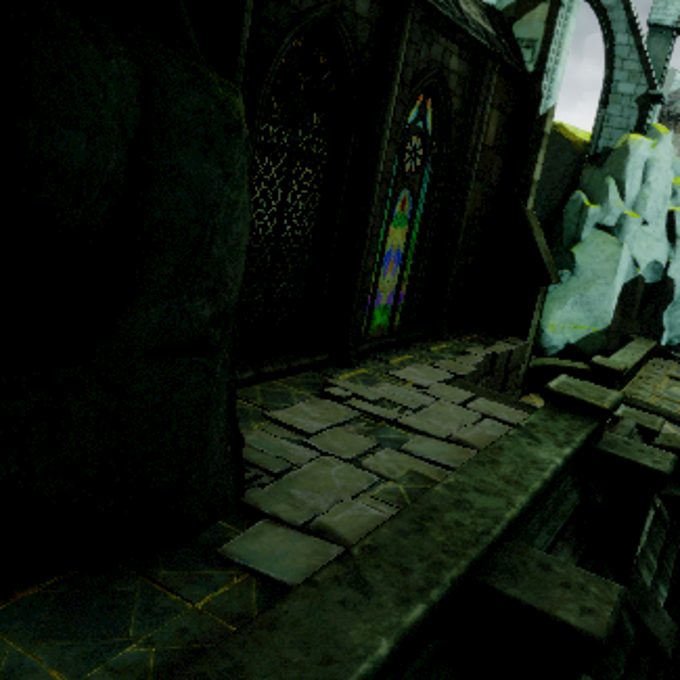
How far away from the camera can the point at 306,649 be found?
11.7ft

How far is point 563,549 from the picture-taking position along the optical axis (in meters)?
7.50

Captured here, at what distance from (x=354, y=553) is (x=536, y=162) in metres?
12.2

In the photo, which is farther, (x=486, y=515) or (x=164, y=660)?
(x=486, y=515)

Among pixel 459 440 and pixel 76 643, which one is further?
pixel 459 440

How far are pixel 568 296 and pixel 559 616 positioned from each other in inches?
773

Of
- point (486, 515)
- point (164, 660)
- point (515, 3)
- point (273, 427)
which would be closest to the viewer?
point (164, 660)

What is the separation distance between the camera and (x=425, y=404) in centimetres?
970

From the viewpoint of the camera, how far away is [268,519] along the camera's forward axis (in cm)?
609

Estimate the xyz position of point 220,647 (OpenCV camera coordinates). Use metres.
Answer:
(-0.56, 1.53, 3.53)

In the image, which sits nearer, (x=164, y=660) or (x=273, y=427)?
(x=164, y=660)

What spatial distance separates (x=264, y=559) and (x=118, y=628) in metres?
1.16

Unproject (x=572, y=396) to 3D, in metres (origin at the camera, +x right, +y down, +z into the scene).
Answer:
(2.98, 0.73, 8.20)

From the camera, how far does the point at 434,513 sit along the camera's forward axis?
5.14 metres

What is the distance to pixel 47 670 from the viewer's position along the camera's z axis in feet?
14.0

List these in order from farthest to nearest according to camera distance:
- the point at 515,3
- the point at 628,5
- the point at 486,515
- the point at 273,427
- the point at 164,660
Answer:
the point at 628,5, the point at 515,3, the point at 273,427, the point at 486,515, the point at 164,660

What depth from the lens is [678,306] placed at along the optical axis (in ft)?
81.6

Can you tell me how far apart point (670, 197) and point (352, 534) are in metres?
23.0

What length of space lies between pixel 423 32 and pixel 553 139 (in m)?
18.2

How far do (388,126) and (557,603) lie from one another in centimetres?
725

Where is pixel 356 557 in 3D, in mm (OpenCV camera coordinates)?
(137, 1413, 4435)

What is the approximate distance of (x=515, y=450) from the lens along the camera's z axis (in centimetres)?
662

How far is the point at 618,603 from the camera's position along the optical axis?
16.7ft
